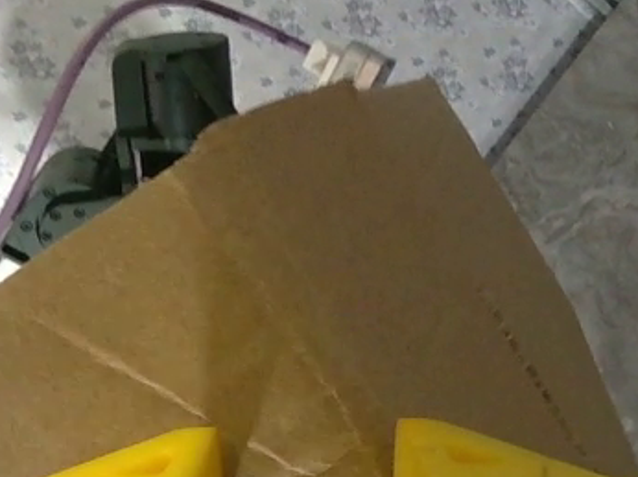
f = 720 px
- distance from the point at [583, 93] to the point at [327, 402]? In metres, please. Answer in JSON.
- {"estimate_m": 0.751}
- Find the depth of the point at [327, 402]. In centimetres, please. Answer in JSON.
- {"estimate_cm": 9.6}
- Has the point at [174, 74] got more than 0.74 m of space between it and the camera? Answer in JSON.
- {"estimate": false}
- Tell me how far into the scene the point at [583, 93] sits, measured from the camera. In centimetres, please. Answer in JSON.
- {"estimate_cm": 76.8}
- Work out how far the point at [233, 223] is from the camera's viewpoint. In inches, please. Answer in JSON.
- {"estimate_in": 3.8}
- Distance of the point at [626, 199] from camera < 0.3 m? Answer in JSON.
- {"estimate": false}
